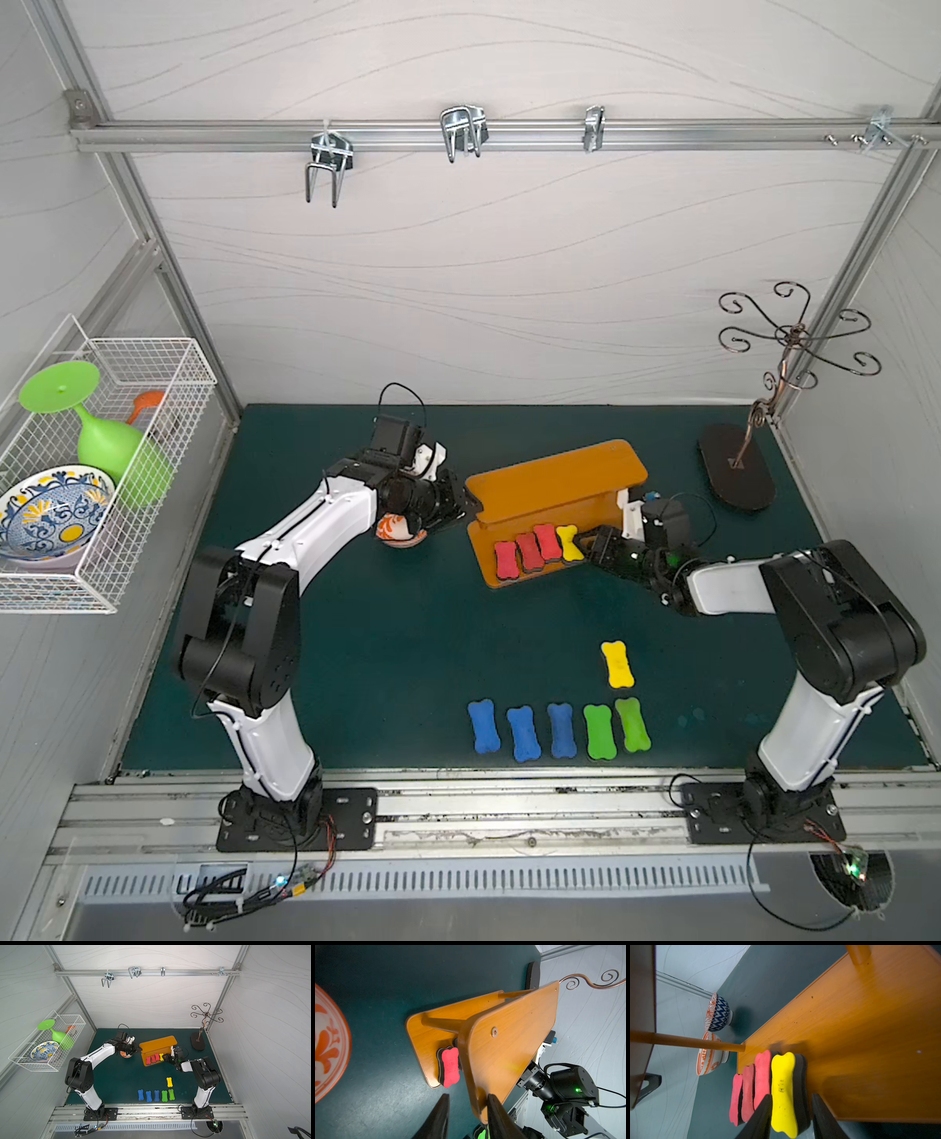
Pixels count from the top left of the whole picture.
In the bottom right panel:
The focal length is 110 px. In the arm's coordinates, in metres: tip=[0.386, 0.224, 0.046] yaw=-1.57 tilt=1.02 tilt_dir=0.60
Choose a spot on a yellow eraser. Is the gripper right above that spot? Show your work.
Yellow eraser: pixel (784, 1087)
Spot straight below the gripper: (794, 1103)
Gap right in the picture ≈ -0.009 m
Gap up in the picture ≈ 0.011 m
Picture right, in the arm's axes = (cos(yaw), sin(yaw)) = (cos(-1.57), sin(-1.57)) = (0.001, -1.000)
Picture up, in the arm's axes = (-sin(yaw), cos(yaw)) = (1.000, 0.001)
Move = gap right × picture right + gap up × picture up = -0.009 × (0.001, -1.000) + 0.011 × (1.000, 0.001) = (0.011, 0.009) m
New position = tip + move = (0.386, 0.224) + (0.011, 0.009) = (0.397, 0.233) m
Distance to move = √(0.011² + 0.009²) = 0.014 m
Lined up (within 0.02 m)? 0.014 < 0.02, so yes
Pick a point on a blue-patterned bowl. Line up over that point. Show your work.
Blue-patterned bowl: pixel (718, 1012)
Spot straight below the gripper: (794, 1103)
Gap right in the picture ≈ -0.253 m
Gap up in the picture ≈ 0.182 m
Picture right, in the arm's axes = (cos(yaw), sin(yaw)) = (cos(-1.57), sin(-1.57)) = (0.001, -1.000)
Picture up, in the arm's axes = (-sin(yaw), cos(yaw)) = (1.000, 0.001)
Move = gap right × picture right + gap up × picture up = -0.253 × (0.001, -1.000) + 0.182 × (1.000, 0.001) = (0.182, 0.253) m
New position = tip + move = (0.386, 0.224) + (0.182, 0.253) = (0.568, 0.477) m
Distance to move = √(0.182² + 0.253²) = 0.312 m
Lined up before the move (within 0.02 m)? 0.312 ≥ 0.02, so no
